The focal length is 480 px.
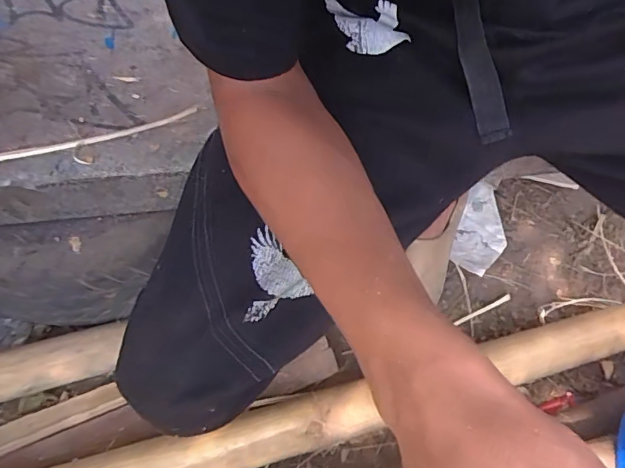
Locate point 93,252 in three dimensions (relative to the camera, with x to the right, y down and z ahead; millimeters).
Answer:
(-229, 20, 520)

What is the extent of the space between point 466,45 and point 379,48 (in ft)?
0.241

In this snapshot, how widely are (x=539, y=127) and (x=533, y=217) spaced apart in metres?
0.428

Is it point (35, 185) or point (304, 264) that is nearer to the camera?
point (304, 264)

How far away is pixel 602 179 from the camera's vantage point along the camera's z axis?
1.312 ft

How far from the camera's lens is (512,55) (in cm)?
36.4

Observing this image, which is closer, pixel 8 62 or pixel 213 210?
pixel 213 210

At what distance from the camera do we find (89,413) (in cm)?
60.9

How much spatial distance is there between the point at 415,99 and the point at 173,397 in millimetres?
308

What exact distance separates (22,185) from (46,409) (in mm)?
318

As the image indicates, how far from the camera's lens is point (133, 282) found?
0.565 metres

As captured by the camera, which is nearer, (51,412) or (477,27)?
(477,27)

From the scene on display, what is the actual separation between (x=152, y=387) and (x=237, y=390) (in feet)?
0.201

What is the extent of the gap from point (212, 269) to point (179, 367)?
7.5 centimetres

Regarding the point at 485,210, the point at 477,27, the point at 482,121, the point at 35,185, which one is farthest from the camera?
the point at 485,210

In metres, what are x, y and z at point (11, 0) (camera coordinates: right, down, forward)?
(-0.340, -0.264, 0.566)

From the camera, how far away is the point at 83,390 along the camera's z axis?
2.114 feet

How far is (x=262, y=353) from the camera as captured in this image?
0.378 metres

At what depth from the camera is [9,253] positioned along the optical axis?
0.513m

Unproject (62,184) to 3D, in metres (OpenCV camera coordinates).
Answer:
(-0.236, -0.047, 0.469)

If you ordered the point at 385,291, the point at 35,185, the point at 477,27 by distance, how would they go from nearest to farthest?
1. the point at 385,291
2. the point at 477,27
3. the point at 35,185

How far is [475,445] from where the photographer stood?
16.5 centimetres

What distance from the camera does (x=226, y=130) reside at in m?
0.326
